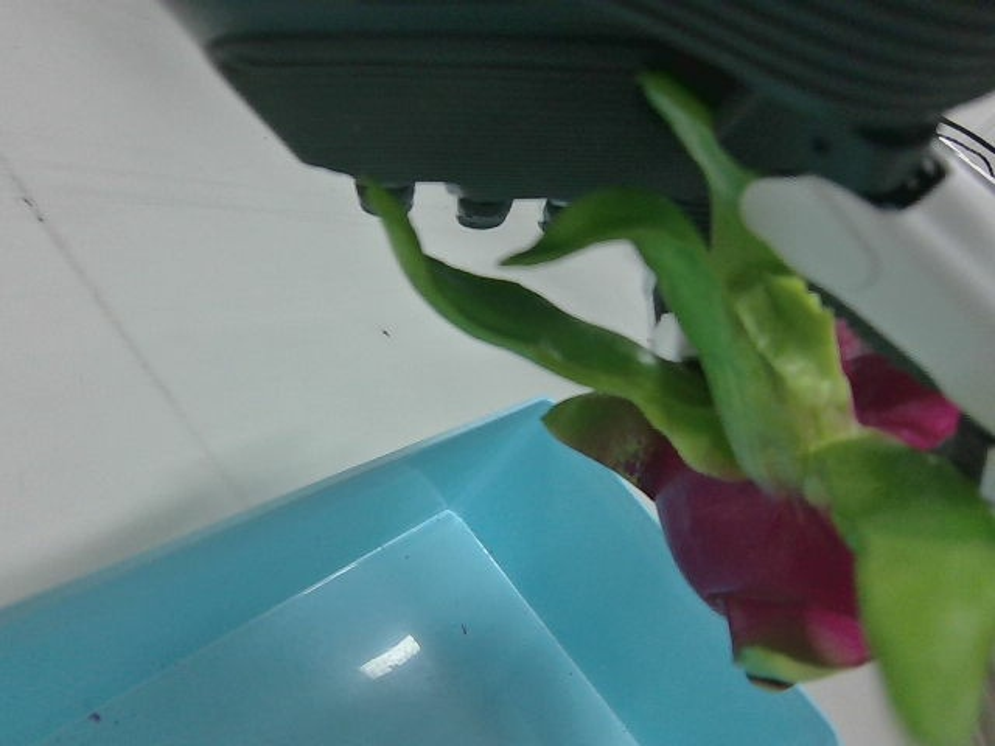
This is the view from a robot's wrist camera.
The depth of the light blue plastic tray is forty-three centimetres.
